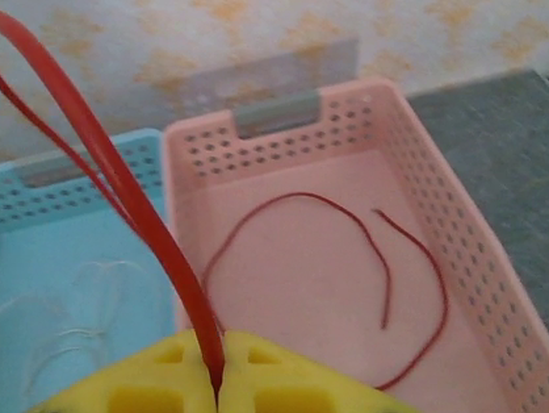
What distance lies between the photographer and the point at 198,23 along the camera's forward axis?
0.448 m

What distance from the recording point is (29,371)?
1.353ft

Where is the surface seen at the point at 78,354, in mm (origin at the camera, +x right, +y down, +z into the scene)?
(-162, 121, 418)

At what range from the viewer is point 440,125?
1.740ft

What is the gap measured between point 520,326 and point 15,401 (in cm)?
36.9

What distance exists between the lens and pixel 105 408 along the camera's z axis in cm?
6.6

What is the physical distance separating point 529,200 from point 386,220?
4.88 inches

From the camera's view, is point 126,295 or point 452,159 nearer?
point 126,295

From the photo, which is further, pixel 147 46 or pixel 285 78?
pixel 285 78

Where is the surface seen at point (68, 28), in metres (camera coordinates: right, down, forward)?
(-0.180, -0.156, 0.424)

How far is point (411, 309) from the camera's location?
1.354ft

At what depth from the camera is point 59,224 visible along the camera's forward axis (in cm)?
50.0

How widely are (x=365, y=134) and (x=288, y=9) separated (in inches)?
5.41

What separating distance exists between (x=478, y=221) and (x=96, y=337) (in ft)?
1.011

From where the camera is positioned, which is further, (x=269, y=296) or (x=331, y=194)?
(x=331, y=194)

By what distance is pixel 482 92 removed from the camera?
551 millimetres

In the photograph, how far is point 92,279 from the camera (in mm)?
458

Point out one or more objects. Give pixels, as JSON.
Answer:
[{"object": "red cable", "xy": [99, 149]}]
